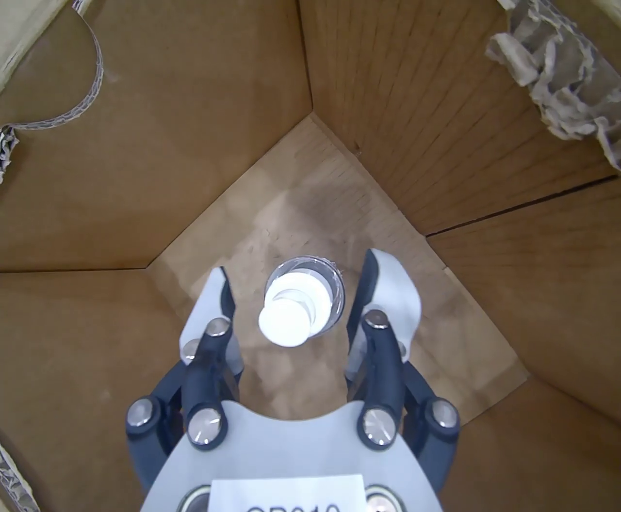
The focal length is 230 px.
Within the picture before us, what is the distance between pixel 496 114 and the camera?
0.07 m

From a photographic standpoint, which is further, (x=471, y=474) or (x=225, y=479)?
(x=471, y=474)

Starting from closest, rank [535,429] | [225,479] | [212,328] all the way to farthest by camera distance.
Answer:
1. [225,479]
2. [212,328]
3. [535,429]

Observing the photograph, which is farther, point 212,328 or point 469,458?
point 469,458

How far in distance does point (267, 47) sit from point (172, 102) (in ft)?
0.19

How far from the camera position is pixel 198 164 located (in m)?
0.16

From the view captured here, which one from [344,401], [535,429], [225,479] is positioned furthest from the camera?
[344,401]

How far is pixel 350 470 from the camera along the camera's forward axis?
50 millimetres

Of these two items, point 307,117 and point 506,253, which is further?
point 307,117

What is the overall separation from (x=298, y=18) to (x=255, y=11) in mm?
28

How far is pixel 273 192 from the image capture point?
0.21 meters

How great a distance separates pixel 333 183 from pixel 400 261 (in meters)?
0.09

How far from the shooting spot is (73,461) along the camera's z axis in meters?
0.10

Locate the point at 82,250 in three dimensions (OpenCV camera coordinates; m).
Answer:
(-0.155, -0.004, 0.155)

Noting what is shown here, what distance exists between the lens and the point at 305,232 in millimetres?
202

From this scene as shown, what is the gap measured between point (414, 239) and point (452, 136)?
108mm

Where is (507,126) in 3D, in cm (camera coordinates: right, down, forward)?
(6.1, -3.9, 6.5)

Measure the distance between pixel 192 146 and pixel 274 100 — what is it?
0.06 metres

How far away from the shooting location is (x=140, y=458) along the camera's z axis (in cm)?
6.1

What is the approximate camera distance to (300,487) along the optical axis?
4.7cm

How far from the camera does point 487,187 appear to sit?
90 millimetres

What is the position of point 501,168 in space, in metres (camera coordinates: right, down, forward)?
(0.070, -0.031, 0.078)

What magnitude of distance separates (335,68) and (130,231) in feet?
0.59
